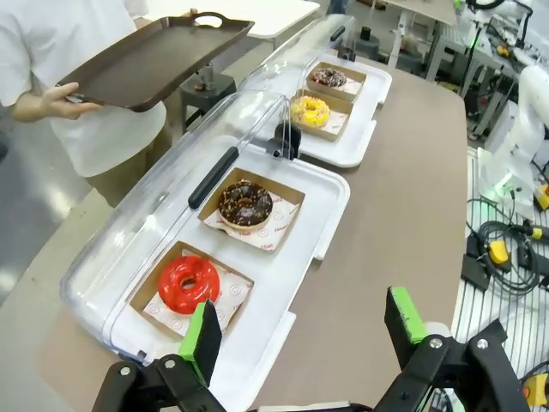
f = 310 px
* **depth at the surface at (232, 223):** 49.9 centimeters
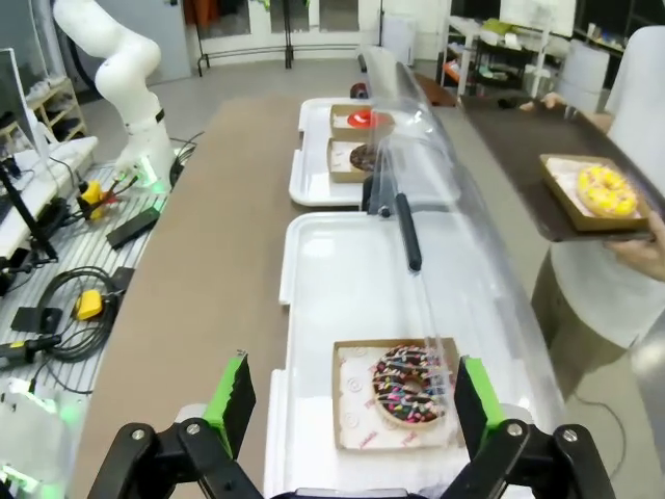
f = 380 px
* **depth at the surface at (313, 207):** 65.9 centimeters
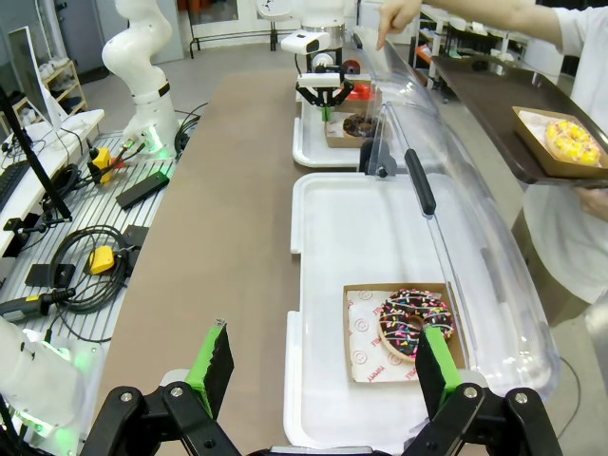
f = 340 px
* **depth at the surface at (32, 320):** 57.6 centimeters
